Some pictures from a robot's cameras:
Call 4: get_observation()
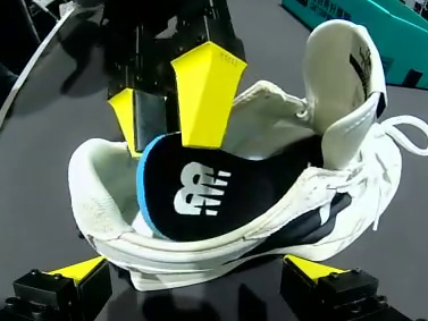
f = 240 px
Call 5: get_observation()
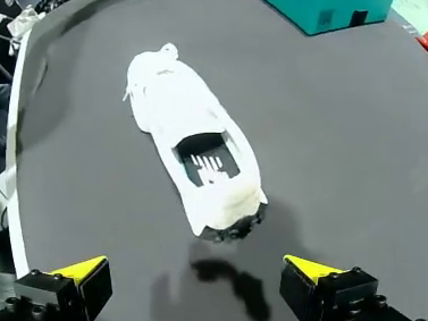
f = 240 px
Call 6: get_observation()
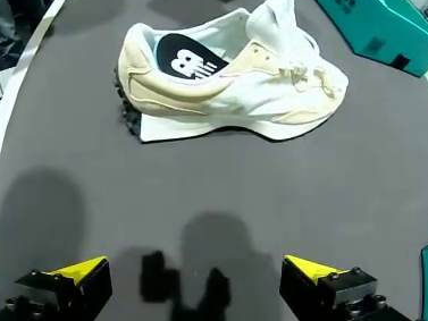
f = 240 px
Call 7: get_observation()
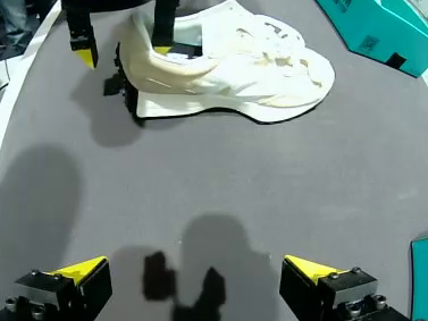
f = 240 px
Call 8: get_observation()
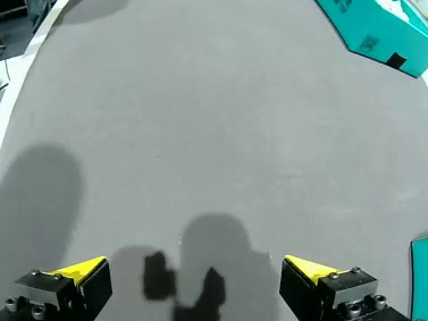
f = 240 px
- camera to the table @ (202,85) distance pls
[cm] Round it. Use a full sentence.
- In camera coordinates, the table @ (202,85) has a depth of 32 centimetres.
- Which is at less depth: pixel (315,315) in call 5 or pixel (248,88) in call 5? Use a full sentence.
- In the comparison between pixel (315,315) in call 5 and pixel (248,88) in call 5, the closer to the camera is pixel (315,315) in call 5.
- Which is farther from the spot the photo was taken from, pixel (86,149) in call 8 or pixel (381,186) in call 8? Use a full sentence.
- Of pixel (86,149) in call 8 and pixel (381,186) in call 8, the camera is farther from pixel (381,186) in call 8.
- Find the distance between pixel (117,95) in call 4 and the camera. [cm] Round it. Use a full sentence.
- Pixel (117,95) in call 4 appears at a camera distance of 12 centimetres.
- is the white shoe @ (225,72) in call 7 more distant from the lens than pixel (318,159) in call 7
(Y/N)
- N.
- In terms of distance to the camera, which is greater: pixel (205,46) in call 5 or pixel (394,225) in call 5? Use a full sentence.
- Depth comparison of pixel (205,46) in call 5 and pixel (394,225) in call 5: the farther is pixel (205,46) in call 5.
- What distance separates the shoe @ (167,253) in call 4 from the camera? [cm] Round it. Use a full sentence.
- From where the picture was taken, the shoe @ (167,253) in call 4 is about 11 centimetres away.
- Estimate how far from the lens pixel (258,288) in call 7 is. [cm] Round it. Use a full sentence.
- The distance between the lens and pixel (258,288) in call 7 is 23 centimetres.
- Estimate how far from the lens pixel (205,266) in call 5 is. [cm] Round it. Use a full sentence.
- In camera coordinates, pixel (205,266) in call 5 has a depth of 26 centimetres.
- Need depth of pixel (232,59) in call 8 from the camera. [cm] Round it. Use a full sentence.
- Pixel (232,59) in call 8 lies at roughly 35 centimetres from the camera.
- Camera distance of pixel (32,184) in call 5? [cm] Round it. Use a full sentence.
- Pixel (32,184) in call 5 is at a depth of 32 centimetres.
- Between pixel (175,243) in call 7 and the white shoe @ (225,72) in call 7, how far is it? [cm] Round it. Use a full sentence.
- The distance separating the white shoe @ (225,72) in call 7 and pixel (175,243) in call 7 is roughly 18 centimetres.
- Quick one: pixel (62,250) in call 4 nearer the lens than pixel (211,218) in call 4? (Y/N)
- N.
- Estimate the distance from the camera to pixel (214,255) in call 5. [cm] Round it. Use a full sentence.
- Along the camera's viewing axis, pixel (214,255) in call 5 is 27 centimetres out.
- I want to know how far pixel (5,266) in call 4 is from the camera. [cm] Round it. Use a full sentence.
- Pixel (5,266) in call 4 sits 16 centimetres from the camera.
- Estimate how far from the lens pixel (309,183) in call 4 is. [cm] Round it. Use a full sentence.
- The range from the camera to pixel (309,183) in call 4 is 10 centimetres.
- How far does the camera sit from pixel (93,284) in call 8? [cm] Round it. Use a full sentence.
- The distance from the camera to pixel (93,284) in call 8 is 8 centimetres.
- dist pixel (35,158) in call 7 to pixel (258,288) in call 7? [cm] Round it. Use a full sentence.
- Pixel (258,288) in call 7 lies at a distance from pixel (35,158) in call 7 of about 31 centimetres.
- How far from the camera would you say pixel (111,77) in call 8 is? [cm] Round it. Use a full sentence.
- The distance between the camera and pixel (111,77) in call 8 comes out to 31 centimetres.
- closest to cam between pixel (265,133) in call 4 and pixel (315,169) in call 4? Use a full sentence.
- Between pixel (265,133) in call 4 and pixel (315,169) in call 4, the one more in the foreground is pixel (315,169) in call 4.
